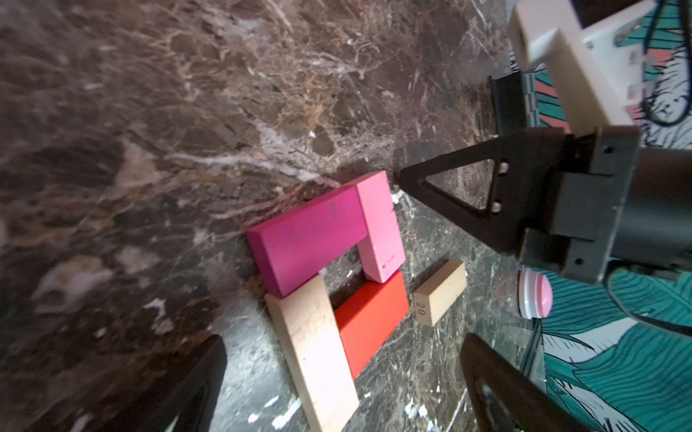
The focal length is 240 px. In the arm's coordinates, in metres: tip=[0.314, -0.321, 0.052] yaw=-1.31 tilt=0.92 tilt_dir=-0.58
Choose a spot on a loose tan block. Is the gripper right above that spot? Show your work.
Loose tan block: pixel (440, 291)
Where the gripper would land: (307, 331)
Gap right in the picture ~ 0.135 m
Gap up in the picture ~ -0.004 m
Picture right, in the arm's axes = (cos(yaw), sin(yaw)) = (cos(-1.31), sin(-1.31)) = (0.258, -0.966)
Picture up, in the arm's axes = (-sin(yaw), cos(yaw)) = (0.966, 0.258)
Move = gap right * picture right + gap up * picture up = 0.135 * (0.258, -0.966) + (-0.004) * (0.966, 0.258) = (0.031, -0.131) m
New position = tip + move = (0.314, -0.321) + (0.031, -0.131) = (0.345, -0.452) m
Length of the move = sqrt(0.031**2 + (-0.131)**2) = 0.135 m
Lined up (within 0.02 m)? 0.135 >= 0.02, so no
